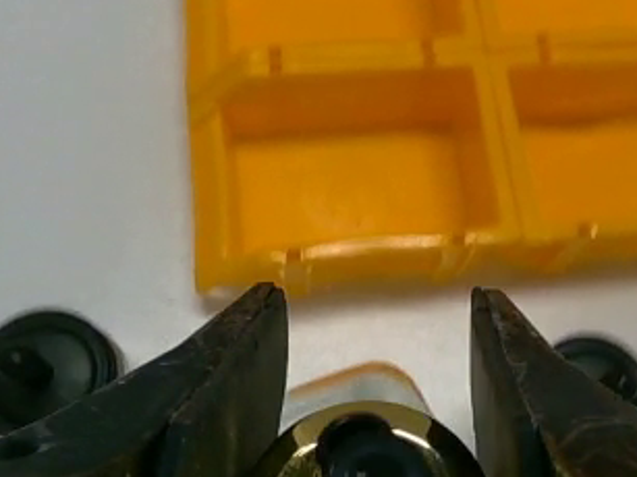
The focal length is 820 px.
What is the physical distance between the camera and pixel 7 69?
547mm

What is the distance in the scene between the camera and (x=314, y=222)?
1.683ft

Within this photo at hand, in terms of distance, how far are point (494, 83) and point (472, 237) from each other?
0.314 ft

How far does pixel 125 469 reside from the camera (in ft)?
0.235

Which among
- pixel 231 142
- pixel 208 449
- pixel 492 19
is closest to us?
pixel 208 449

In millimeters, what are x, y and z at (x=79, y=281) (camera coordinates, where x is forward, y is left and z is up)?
(502, 140, -25)

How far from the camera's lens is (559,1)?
0.571 metres

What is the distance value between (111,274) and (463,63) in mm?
244

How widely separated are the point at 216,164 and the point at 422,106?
13.0 cm

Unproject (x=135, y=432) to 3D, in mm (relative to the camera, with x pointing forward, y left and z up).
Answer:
(83, 18, -19)

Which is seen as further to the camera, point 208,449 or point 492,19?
point 492,19

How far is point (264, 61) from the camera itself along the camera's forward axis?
1.520ft

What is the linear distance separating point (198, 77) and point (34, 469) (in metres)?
0.455

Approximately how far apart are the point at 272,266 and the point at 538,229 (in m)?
0.144

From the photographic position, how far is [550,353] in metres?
0.106

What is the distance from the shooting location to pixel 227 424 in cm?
10.4

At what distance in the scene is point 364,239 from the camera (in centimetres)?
43.4

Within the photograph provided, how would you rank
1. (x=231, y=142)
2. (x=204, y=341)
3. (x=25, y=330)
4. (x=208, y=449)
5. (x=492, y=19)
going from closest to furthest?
(x=208, y=449) → (x=204, y=341) → (x=25, y=330) → (x=492, y=19) → (x=231, y=142)

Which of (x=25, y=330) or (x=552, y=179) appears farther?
(x=552, y=179)

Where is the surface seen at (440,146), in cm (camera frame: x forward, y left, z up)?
(52.9, -8.1, 6.1)

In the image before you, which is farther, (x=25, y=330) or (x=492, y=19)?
(x=492, y=19)

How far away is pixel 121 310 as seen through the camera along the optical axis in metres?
0.497

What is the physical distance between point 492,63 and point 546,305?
0.507ft
